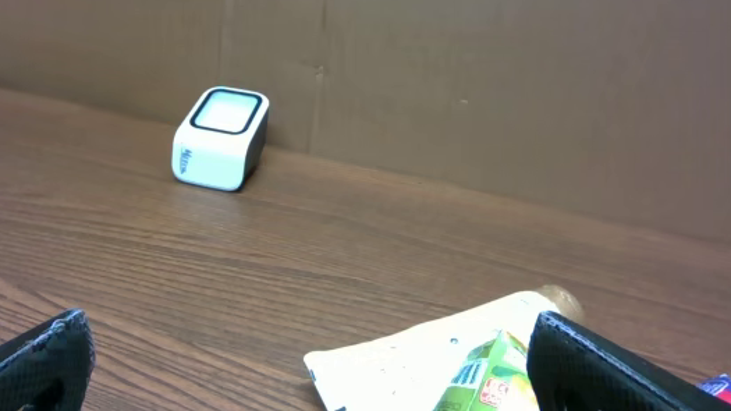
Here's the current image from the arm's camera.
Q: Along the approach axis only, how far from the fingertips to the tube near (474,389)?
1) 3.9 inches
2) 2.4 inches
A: 1)
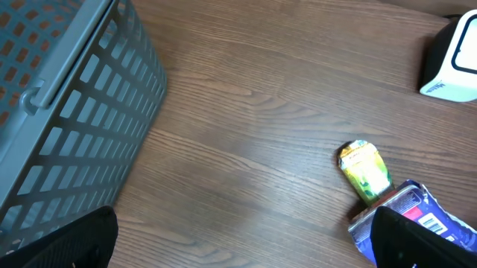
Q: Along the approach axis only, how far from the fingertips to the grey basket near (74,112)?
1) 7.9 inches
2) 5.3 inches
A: 2)
